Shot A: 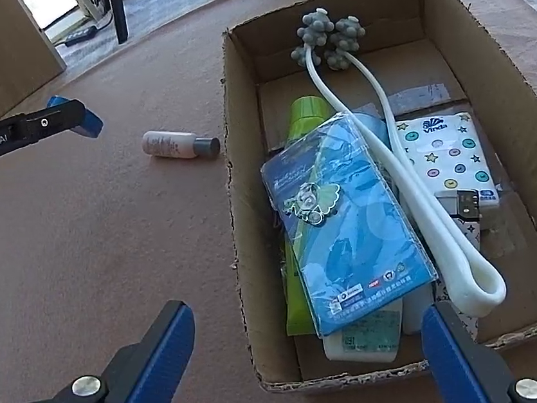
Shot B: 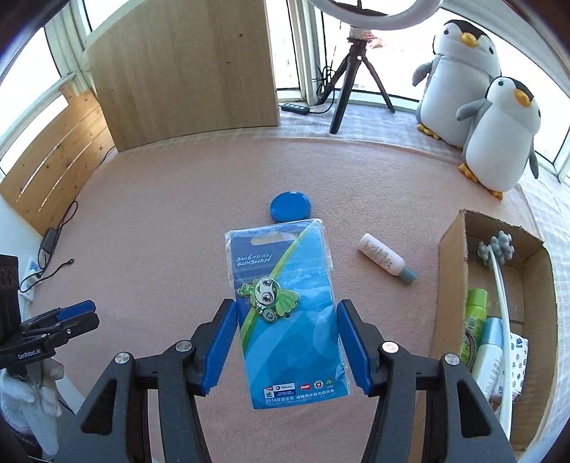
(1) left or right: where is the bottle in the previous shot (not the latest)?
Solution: left
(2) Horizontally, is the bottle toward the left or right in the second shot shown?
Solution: right
